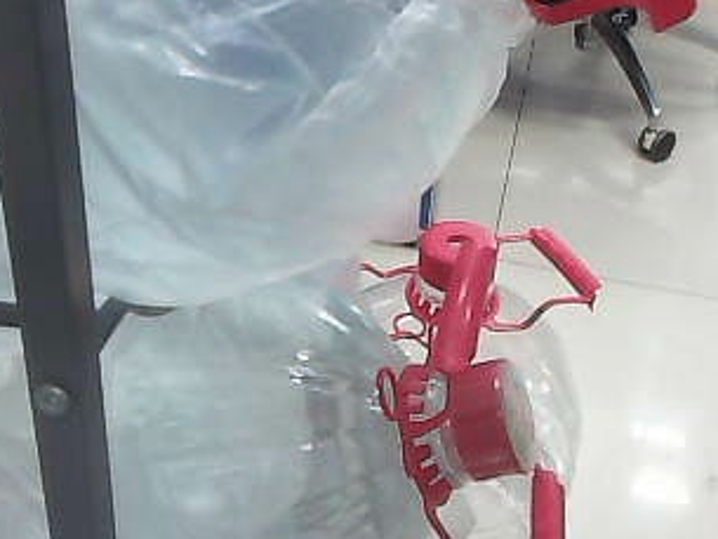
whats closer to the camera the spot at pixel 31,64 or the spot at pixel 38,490 the spot at pixel 31,64
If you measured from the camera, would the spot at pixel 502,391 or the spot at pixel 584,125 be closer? the spot at pixel 502,391
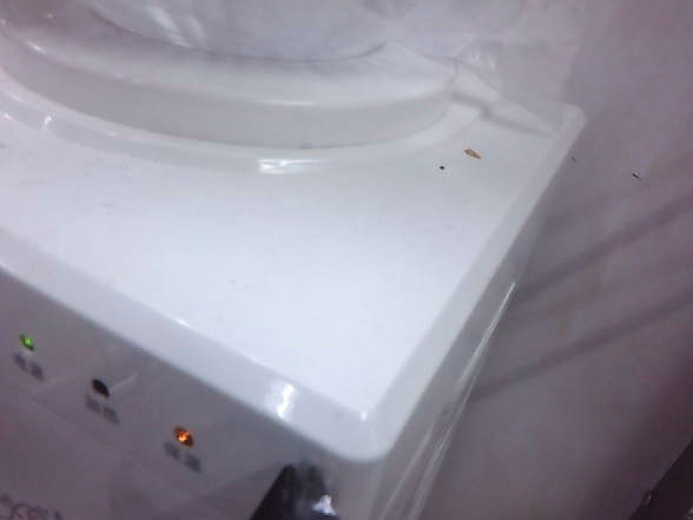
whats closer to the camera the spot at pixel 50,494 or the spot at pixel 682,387 the spot at pixel 50,494
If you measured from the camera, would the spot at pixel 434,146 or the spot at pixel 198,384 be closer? the spot at pixel 198,384
